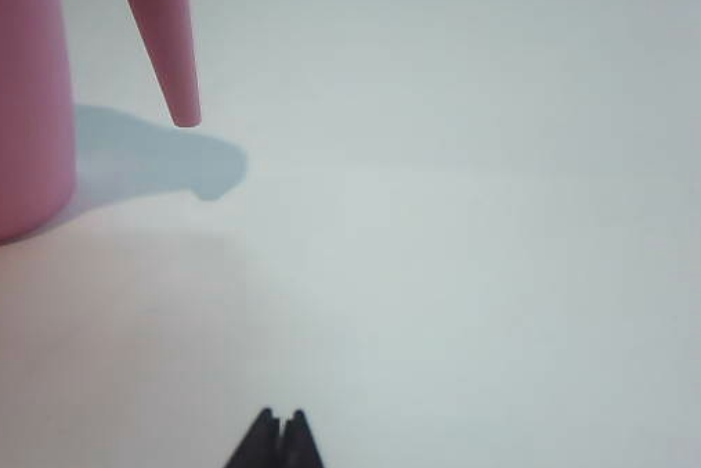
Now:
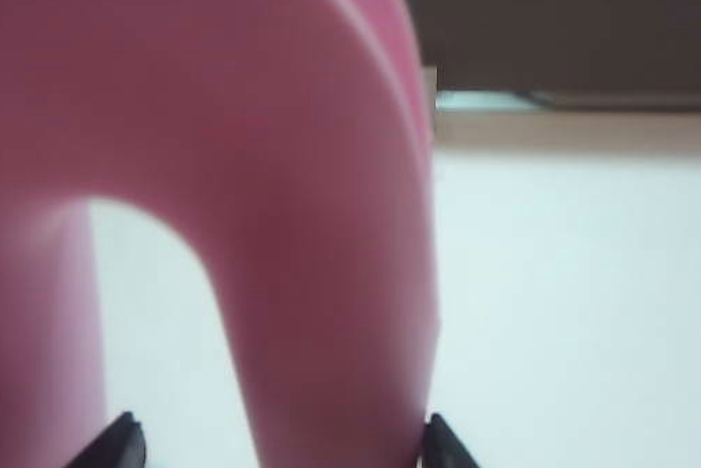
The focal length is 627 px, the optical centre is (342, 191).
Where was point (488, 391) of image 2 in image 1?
[323, 71]
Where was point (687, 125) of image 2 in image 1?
out of view
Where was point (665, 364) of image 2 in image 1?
[444, 53]
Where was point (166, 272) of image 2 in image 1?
[111, 23]
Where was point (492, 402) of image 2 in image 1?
[324, 76]
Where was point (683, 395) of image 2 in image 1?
[447, 66]
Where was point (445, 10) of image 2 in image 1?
out of view
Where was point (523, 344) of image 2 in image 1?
[355, 48]
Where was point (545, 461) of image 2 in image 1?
[346, 98]
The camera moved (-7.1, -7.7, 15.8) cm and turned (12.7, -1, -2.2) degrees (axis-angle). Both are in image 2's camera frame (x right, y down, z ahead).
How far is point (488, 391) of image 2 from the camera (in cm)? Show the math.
Match in image 1: (323, 71)
Lens distortion: small
With the camera's turn undone = (323, 71) rotated by (-12.7, 1, 2.2) degrees = (336, 211)
Shift in y = 211 - 391 = -180 px
Pixels from centre = 211 - 191 = 20 px
Depth = (focal length * move down - pixels from centre * move ahead) / shift = (627 * (-7.7) - 20 * 15.8) / (-180) = (-4827.9 - 316) / (-180) = -5143.9 / (-180) = 28.6 cm
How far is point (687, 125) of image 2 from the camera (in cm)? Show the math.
Match in image 1: out of view, so can't triangulate
Depth: about 57.6 cm
